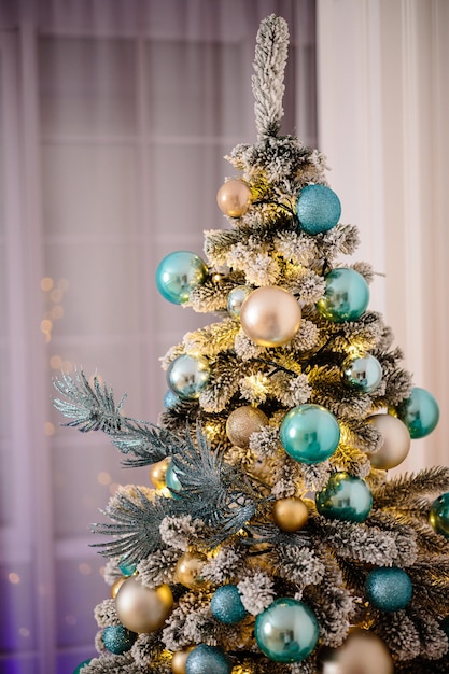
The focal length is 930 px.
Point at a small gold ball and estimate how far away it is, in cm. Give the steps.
Pixel: (142, 605)
Edges: (115, 598), (169, 613)
Size in pixels = sqrt((169 - 115)^2 + (613 - 598)^2) = 56 px
True size ≈ 7.5 cm
Depth = focal length * true size / size in pixels = 930 * 7.5 / 56 = 124.6 cm
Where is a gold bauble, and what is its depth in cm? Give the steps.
Pixel: (270, 316)
Edges: (251, 339), (290, 293)
Size in pixels = sqrt((290 - 251)^2 + (339 - 293)^2) = 60 px
True size ≈ 8.0 cm
Depth = focal length * true size / size in pixels = 930 * 8.0 / 60 = 124.0 cm
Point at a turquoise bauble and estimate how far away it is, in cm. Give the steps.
Pixel: (286, 631)
Edges: (275, 661), (298, 601)
Size in pixels = sqrt((298 - 275)^2 + (661 - 601)^2) = 64 px
True size ≈ 8.0 cm
Depth = focal length * true size / size in pixels = 930 * 8.0 / 64 = 116.2 cm
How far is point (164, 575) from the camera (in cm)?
124.9
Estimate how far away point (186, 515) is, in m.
1.248
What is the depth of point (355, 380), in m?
1.290
